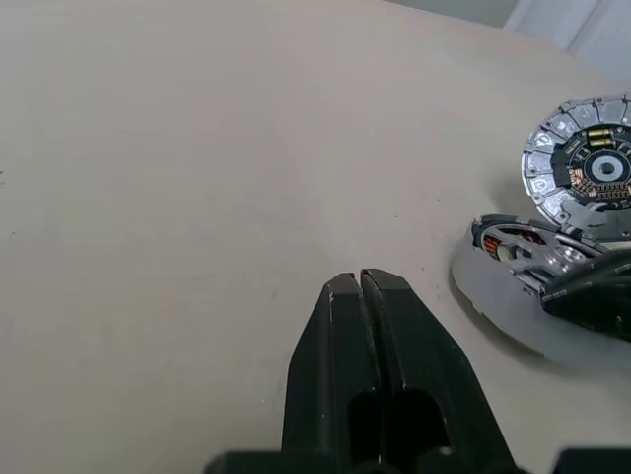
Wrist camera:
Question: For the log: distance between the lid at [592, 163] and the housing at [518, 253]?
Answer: About 3.5 in.

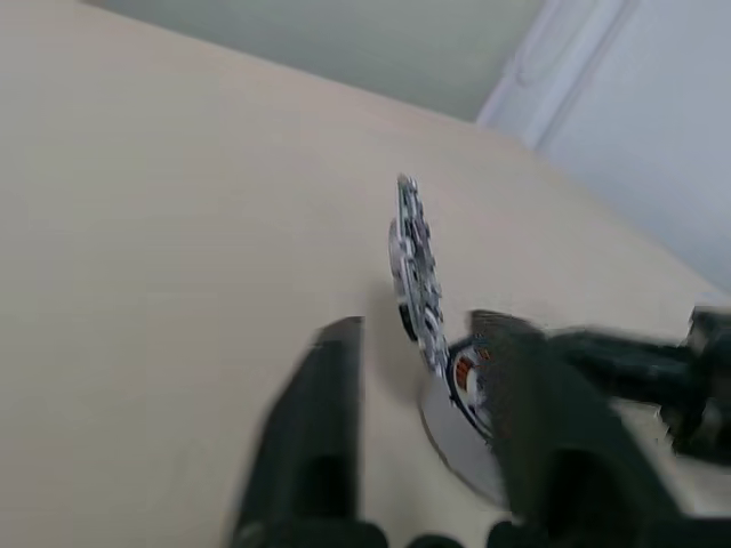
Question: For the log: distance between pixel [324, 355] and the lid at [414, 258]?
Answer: About 4.1 in.

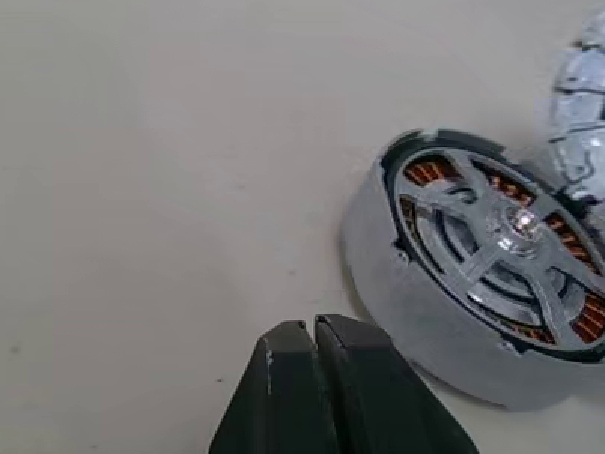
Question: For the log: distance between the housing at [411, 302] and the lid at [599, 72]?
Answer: About 4.0 in.

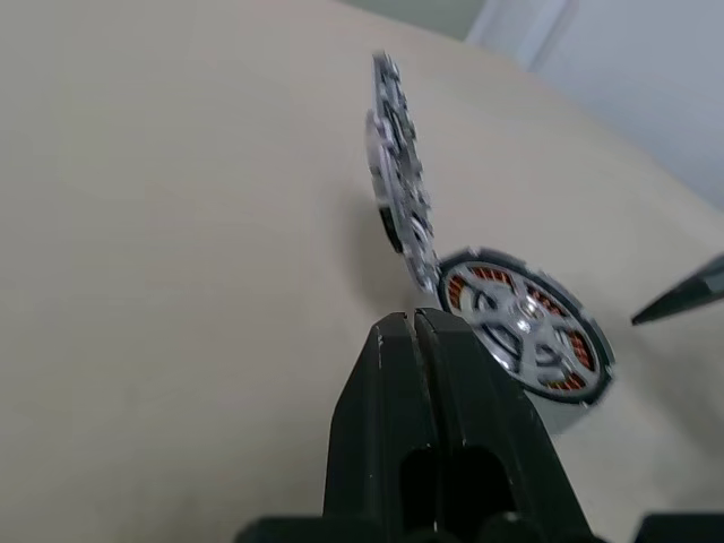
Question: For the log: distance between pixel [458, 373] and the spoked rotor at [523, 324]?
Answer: About 5.0 in.

